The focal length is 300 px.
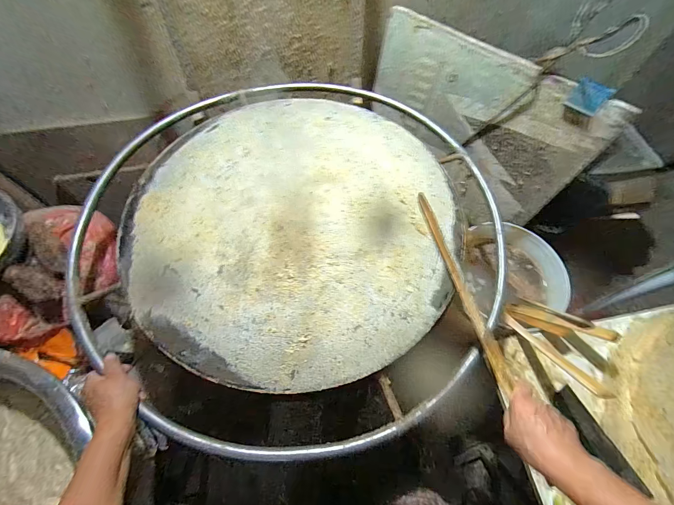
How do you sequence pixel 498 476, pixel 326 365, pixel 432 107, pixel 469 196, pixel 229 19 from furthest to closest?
1. pixel 498 476
2. pixel 469 196
3. pixel 432 107
4. pixel 229 19
5. pixel 326 365

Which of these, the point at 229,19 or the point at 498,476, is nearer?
the point at 229,19

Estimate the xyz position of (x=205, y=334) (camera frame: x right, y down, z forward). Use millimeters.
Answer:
(-206, 129, 466)

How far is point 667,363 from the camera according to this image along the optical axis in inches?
24.27

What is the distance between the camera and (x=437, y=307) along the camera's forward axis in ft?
1.63

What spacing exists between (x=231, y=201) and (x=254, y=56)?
484 millimetres

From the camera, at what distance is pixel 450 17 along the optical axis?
83.0 centimetres

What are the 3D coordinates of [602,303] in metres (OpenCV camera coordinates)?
(1.022, 0.196, 1.147)

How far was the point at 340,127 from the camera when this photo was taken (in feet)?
2.23

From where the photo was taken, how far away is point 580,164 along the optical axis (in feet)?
2.34

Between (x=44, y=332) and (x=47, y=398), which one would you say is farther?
(x=44, y=332)

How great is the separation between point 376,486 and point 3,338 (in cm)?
117.9

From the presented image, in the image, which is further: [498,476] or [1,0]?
[498,476]

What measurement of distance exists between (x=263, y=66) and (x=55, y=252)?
2.274ft

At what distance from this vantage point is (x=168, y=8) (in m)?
0.65

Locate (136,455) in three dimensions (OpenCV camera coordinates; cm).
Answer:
(-37.6, 38.2, 55.5)

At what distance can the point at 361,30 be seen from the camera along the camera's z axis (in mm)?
749

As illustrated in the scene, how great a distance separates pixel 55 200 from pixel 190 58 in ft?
2.29

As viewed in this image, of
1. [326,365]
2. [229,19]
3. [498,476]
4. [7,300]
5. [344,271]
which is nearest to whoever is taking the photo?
[326,365]

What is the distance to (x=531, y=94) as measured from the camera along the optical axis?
0.69 m

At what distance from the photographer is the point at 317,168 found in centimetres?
62.0

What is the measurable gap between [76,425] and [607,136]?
1.13 metres

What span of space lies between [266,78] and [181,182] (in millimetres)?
444
